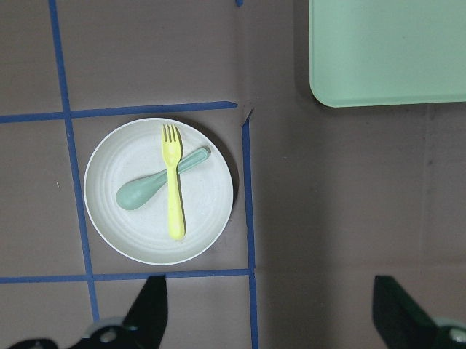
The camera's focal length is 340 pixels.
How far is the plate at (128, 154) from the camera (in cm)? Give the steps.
Real size ≈ 20.2 cm
Opposite edges: (105, 137), (211, 244)
Apparent size = √((211 - 105)² + (244 - 137)²) = 151 px
Depth = focal length × real size / apparent size = 340 × 20.2 / 151 = 45.5 cm
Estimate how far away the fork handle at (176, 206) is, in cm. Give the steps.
Real size ≈ 10.4 cm
Opposite edges: (175, 166), (177, 239)
Apparent size = √((177 - 175)² + (239 - 166)²) = 73 px
Depth = focal length × real size / apparent size = 340 × 10.4 / 73 = 48.4 cm
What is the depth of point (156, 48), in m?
0.442
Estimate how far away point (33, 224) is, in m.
0.488
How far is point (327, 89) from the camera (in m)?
0.442
